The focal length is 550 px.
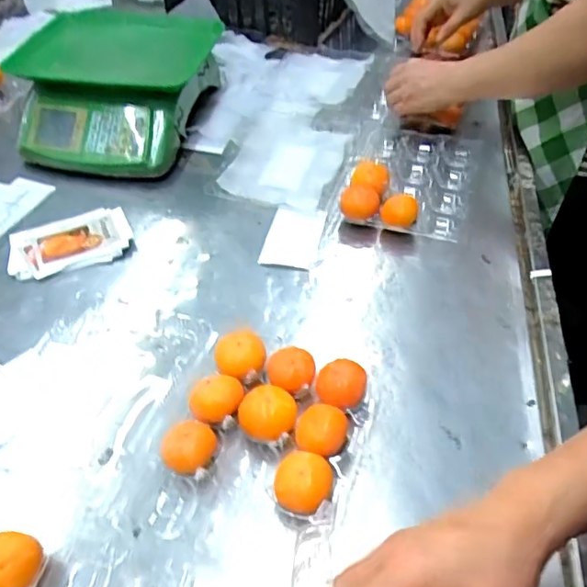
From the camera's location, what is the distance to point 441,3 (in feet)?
2.929

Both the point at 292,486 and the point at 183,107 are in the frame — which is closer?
the point at 292,486

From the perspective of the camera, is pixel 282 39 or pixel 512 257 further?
pixel 282 39

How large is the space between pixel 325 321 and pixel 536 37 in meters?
0.407

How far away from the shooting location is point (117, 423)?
1.759ft

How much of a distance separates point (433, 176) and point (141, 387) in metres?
0.473

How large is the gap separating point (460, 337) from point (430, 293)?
0.236 ft

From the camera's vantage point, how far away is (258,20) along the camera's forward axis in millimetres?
1147

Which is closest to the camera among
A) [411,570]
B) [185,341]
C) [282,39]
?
[411,570]

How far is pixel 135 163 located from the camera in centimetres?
79.3

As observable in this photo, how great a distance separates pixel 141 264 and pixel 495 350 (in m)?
0.437

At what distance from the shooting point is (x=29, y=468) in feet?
1.664

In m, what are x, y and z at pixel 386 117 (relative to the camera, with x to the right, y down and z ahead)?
(0.152, -0.288, 0.899)

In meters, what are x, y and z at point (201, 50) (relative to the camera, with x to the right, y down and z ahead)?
(-0.149, -0.394, 0.907)

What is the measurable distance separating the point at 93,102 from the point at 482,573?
787mm

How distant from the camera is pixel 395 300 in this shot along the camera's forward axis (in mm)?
628

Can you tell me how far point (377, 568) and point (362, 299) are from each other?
354 mm

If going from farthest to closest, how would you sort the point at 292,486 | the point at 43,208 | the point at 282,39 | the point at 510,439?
the point at 282,39
the point at 43,208
the point at 510,439
the point at 292,486

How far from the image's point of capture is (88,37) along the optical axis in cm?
87.9

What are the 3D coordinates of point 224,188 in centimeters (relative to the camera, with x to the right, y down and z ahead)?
(-9.5, -14.5, 76.8)

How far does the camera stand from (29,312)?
64.2 cm

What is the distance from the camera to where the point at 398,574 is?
297 millimetres

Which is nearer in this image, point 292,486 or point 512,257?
point 292,486
